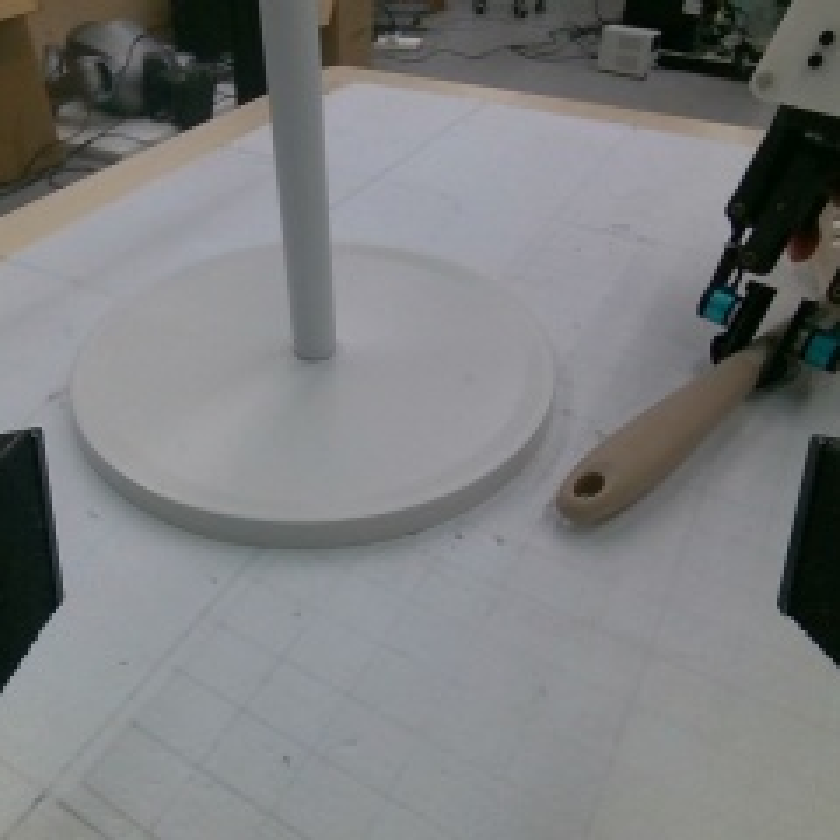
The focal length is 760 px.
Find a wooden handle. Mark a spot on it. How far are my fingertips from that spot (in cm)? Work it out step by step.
Where the fingertips would meet: at (408, 470), depth: about 11.4 cm
Wooden handle: at (638, 456), depth: about 27.2 cm
Forward = object depth - fingertip depth = 27.2 - 11.4 = 15.8 cm
Right of the fingertips: about 9.6 cm
Down from the fingertips: about 0.6 cm
Straight-line distance = sqrt(forward^2 + right^2 + down^2) = sqrt(15.8^2 + 9.6^2 + 0.6^2) = 18.5 cm
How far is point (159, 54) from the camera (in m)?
2.457
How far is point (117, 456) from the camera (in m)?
0.288
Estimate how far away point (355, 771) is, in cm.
20.6
